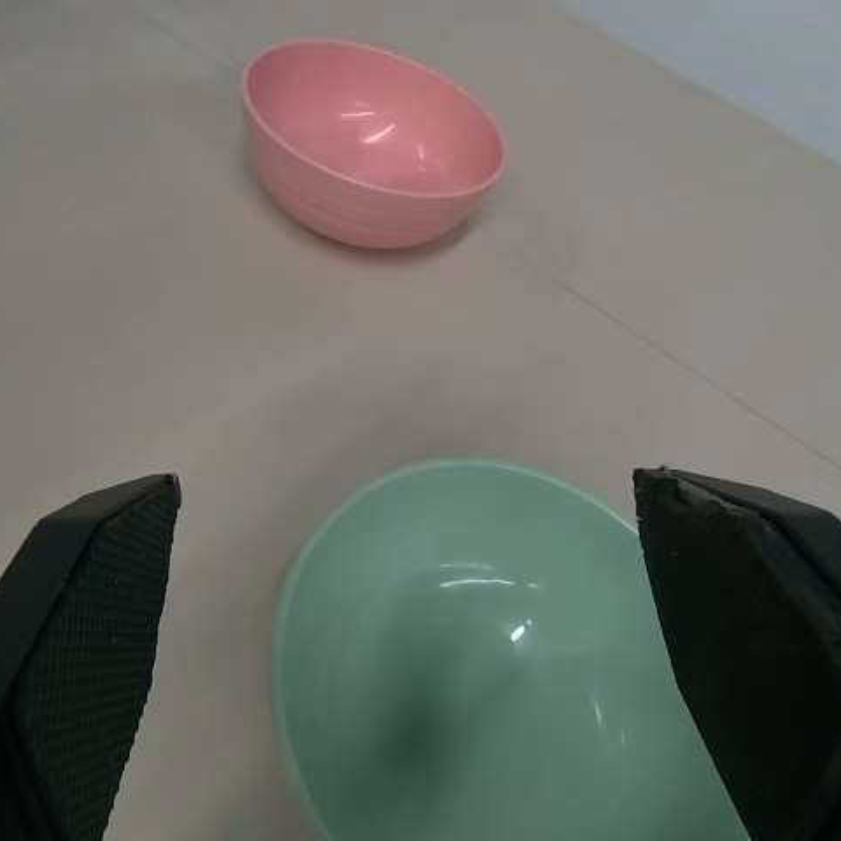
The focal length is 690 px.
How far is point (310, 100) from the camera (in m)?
0.36
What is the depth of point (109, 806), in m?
0.08
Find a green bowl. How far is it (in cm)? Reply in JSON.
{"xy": [473, 684], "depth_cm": 21.5}
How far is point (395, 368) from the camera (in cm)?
30.9
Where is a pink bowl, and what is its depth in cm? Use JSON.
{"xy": [374, 149], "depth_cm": 37.2}
